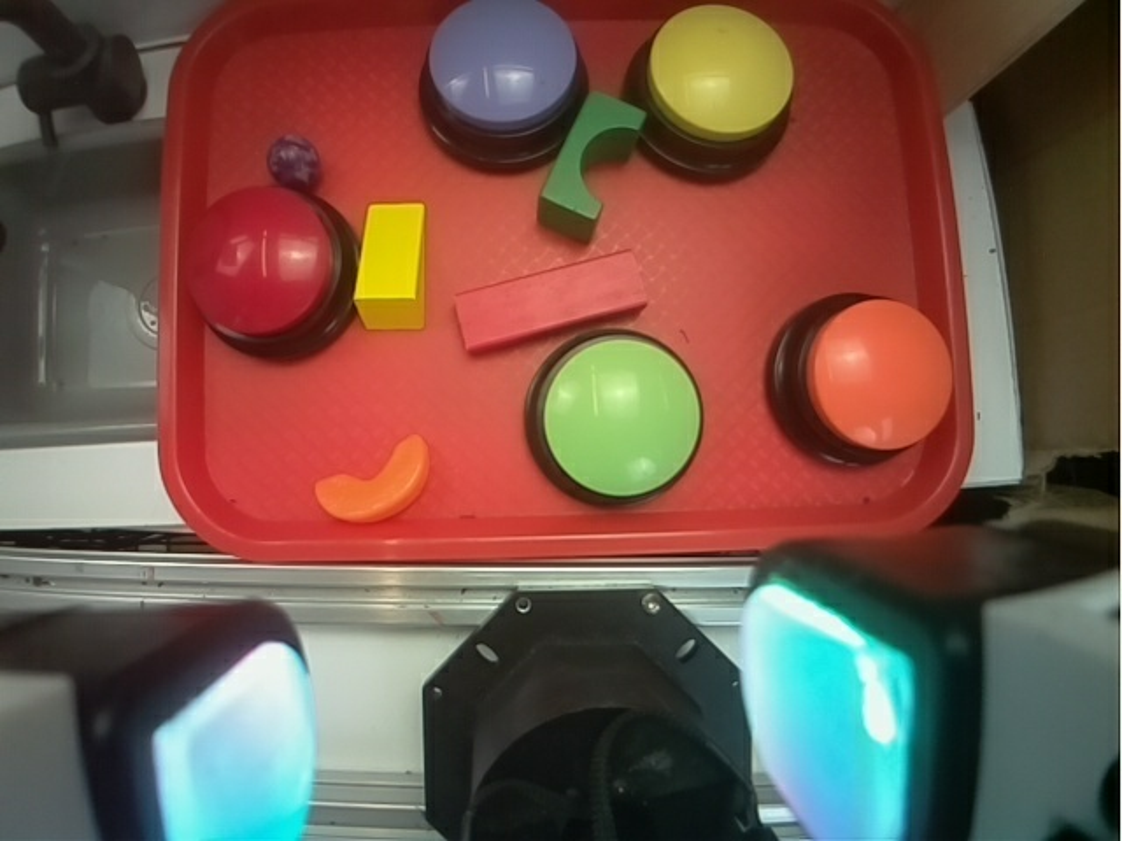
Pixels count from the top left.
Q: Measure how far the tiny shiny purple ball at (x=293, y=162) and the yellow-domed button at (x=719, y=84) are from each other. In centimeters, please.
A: 21.3cm.
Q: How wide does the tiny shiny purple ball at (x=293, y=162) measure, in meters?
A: 0.026m.
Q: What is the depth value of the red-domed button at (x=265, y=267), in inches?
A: 10.5in.
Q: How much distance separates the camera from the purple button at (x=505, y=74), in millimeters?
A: 271mm.
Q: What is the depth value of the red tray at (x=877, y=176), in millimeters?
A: 309mm.
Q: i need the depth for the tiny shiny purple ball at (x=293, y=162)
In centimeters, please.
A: 28.2cm.
